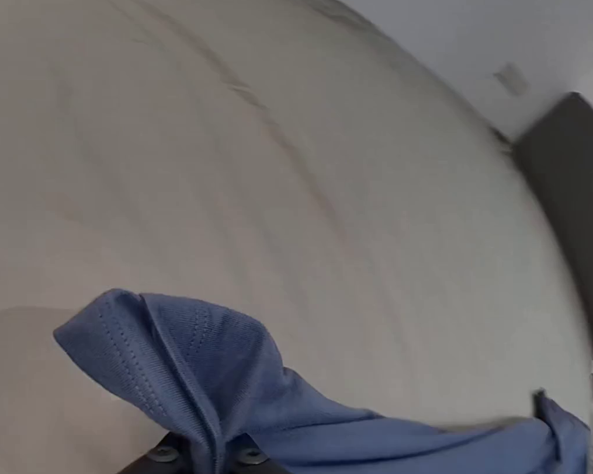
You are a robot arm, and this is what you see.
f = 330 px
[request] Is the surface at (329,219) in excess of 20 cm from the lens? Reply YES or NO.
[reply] YES
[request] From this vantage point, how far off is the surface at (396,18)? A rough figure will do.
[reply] Around 110 cm
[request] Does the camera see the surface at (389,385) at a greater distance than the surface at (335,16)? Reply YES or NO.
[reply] NO
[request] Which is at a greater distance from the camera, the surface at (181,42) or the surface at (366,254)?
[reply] The surface at (181,42)
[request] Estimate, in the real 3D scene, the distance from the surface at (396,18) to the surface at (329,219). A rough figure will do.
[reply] Around 126 cm
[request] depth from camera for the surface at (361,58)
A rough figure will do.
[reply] Around 55 cm
